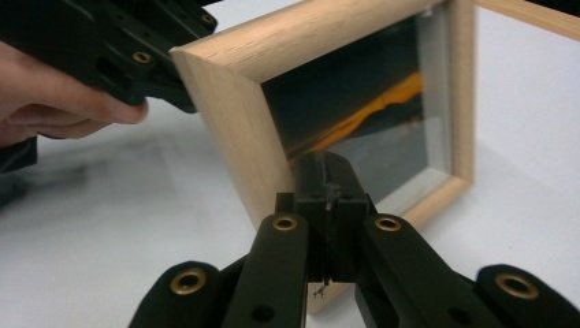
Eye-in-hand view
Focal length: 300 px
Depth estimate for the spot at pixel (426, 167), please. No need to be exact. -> 173 millimeters.
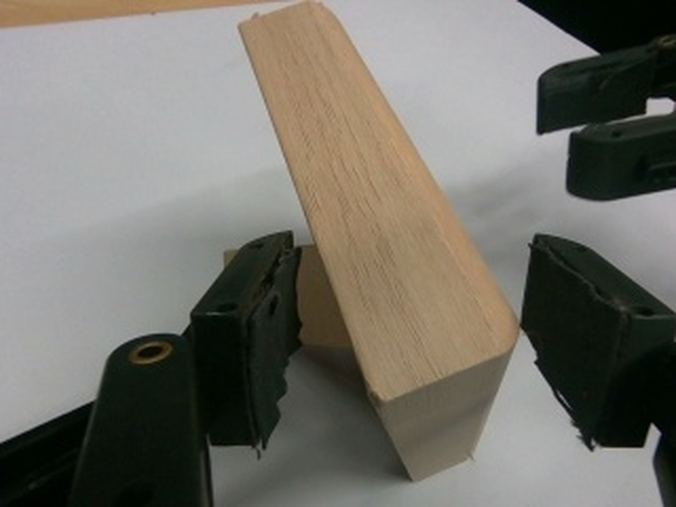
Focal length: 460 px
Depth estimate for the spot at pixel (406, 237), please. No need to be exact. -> 92 millimeters.
